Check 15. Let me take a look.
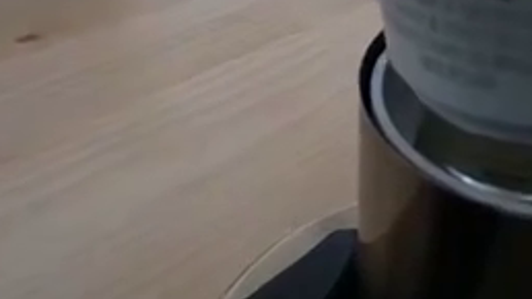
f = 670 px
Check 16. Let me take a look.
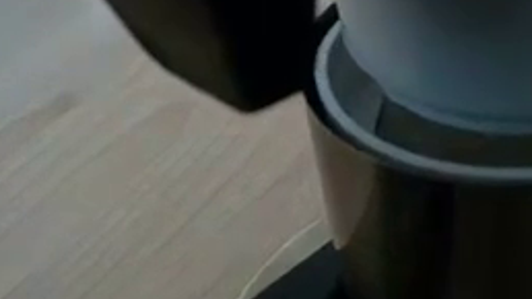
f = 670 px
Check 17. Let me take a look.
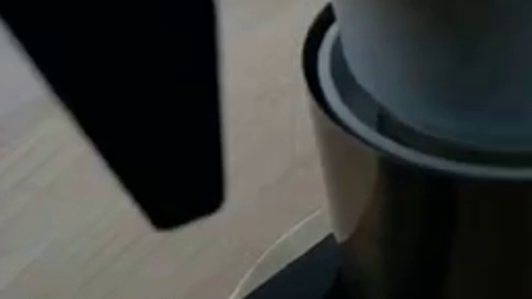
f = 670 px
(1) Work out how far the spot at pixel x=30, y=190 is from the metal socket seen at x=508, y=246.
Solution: distance from the spot at pixel x=30, y=190 to the metal socket seen at x=508, y=246 is roughly 14.5 cm
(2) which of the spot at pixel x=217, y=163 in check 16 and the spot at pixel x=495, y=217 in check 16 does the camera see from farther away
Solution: For the spot at pixel x=217, y=163 in check 16 versus the spot at pixel x=495, y=217 in check 16, the deeper object is the spot at pixel x=217, y=163 in check 16.
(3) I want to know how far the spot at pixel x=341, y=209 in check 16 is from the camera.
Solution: The distance between the lens and the spot at pixel x=341, y=209 in check 16 is 7.2 cm.
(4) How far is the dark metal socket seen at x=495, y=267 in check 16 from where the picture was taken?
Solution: The dark metal socket seen at x=495, y=267 in check 16 sits 6.1 cm from the camera.
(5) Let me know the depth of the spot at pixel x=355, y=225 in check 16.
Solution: The camera depth at the spot at pixel x=355, y=225 in check 16 is 7.1 cm.
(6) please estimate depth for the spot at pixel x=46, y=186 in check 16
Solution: The camera is separated from the spot at pixel x=46, y=186 in check 16 by 18.7 cm.
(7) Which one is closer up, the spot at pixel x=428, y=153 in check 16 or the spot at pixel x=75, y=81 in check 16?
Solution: Between the spot at pixel x=75, y=81 in check 16 and the spot at pixel x=428, y=153 in check 16, the nearer to the camera turns out to be the spot at pixel x=428, y=153 in check 16.
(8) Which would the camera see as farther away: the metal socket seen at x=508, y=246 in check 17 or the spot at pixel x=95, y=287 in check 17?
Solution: Of the two, the metal socket seen at x=508, y=246 in check 17 and the spot at pixel x=95, y=287 in check 17, the farther is the spot at pixel x=95, y=287 in check 17.
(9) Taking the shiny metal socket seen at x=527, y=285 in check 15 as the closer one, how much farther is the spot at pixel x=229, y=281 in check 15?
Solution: The depth offset of the spot at pixel x=229, y=281 in check 15 relative to the shiny metal socket seen at x=527, y=285 in check 15 is 7.7 cm.
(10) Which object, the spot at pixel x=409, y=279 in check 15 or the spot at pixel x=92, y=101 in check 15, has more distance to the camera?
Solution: Of the spot at pixel x=409, y=279 in check 15 and the spot at pixel x=92, y=101 in check 15, the more distant from the viewpoint is the spot at pixel x=92, y=101 in check 15.
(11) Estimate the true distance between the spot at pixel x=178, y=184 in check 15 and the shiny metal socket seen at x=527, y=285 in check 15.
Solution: The distance of the spot at pixel x=178, y=184 in check 15 from the shiny metal socket seen at x=527, y=285 in check 15 is about 11.1 cm.
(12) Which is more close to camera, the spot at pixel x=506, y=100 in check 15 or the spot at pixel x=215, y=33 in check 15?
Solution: Looking at the spot at pixel x=506, y=100 in check 15 and the spot at pixel x=215, y=33 in check 15, the camera sits closer to the spot at pixel x=506, y=100 in check 15.
